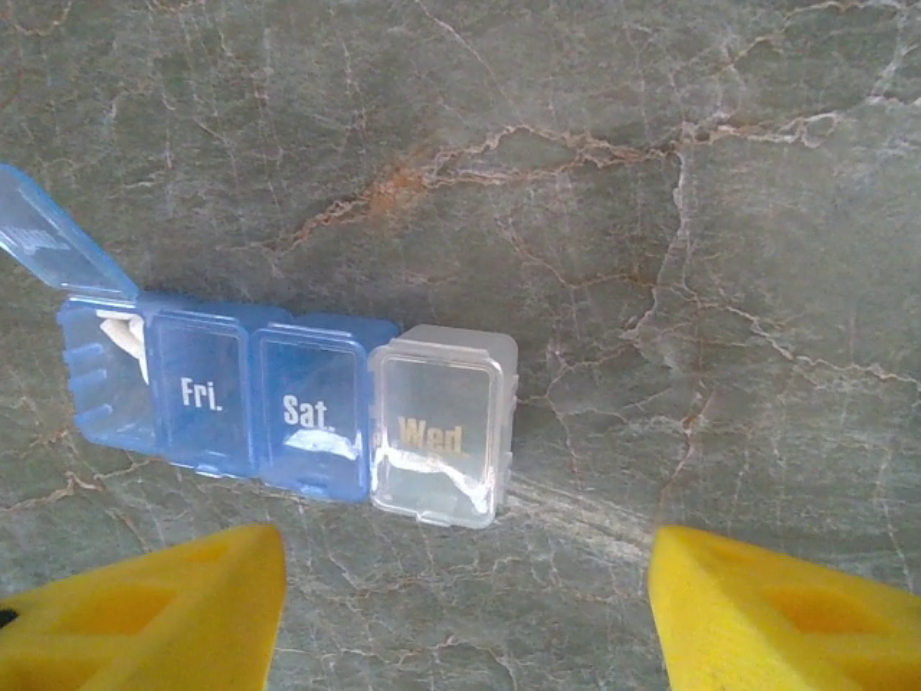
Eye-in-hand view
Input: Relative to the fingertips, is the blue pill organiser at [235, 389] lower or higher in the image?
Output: higher
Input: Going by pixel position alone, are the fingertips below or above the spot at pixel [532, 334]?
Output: below
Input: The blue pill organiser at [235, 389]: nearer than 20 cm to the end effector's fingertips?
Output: yes
